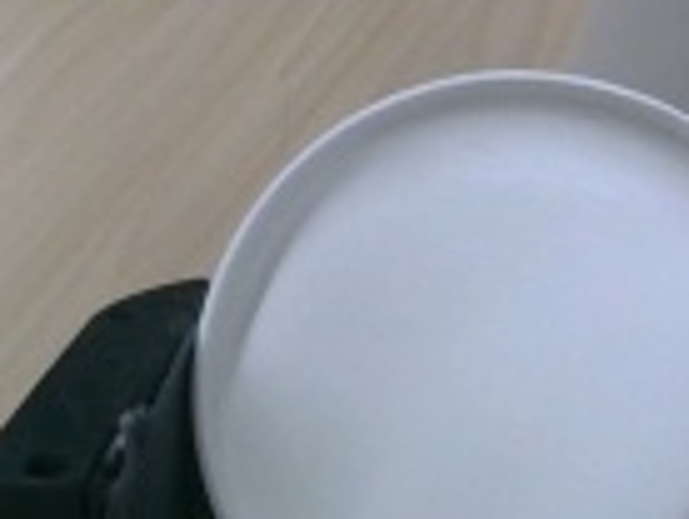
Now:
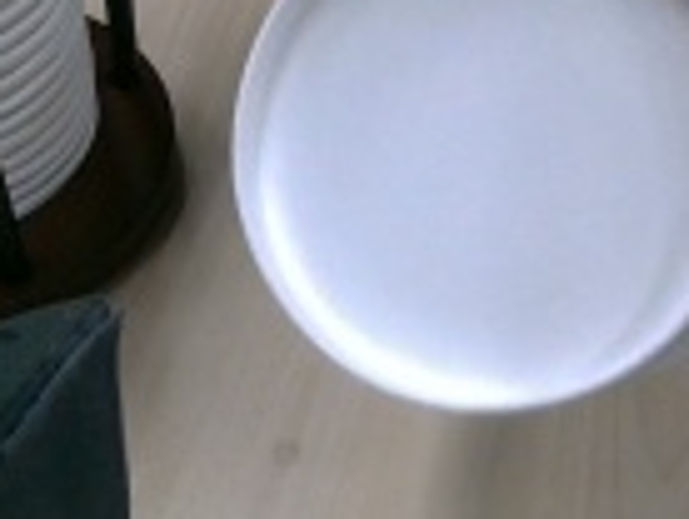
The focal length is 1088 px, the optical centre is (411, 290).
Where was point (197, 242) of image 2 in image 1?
out of view
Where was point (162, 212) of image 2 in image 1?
out of view
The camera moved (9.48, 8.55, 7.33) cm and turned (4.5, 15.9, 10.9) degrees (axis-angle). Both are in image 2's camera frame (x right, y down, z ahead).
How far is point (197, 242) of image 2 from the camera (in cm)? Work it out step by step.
Same point in image 1: out of view, so can't triangulate
Depth by eye ~ 26.1 cm
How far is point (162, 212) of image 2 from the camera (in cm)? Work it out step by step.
Same point in image 1: out of view, so can't triangulate
Depth by eye ~ 25.9 cm
